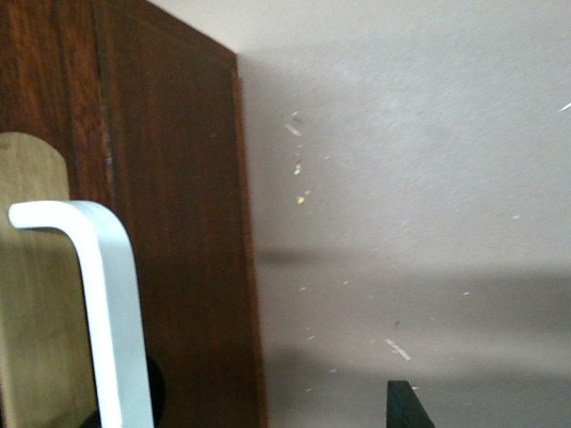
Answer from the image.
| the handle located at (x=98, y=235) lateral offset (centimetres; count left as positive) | 4.1 |
